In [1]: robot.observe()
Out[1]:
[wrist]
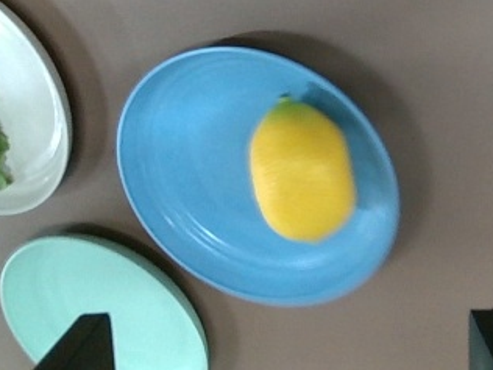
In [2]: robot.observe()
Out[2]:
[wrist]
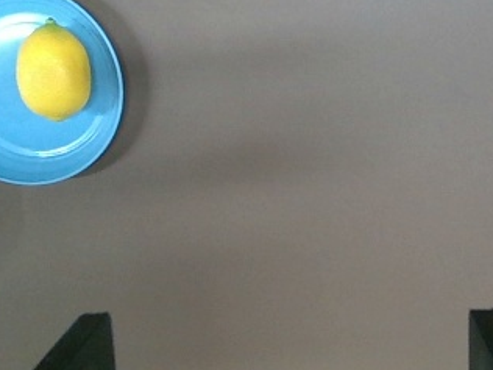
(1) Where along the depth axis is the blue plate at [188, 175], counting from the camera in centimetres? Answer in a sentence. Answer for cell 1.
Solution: The blue plate at [188, 175] sits about 43.3 centimetres away.
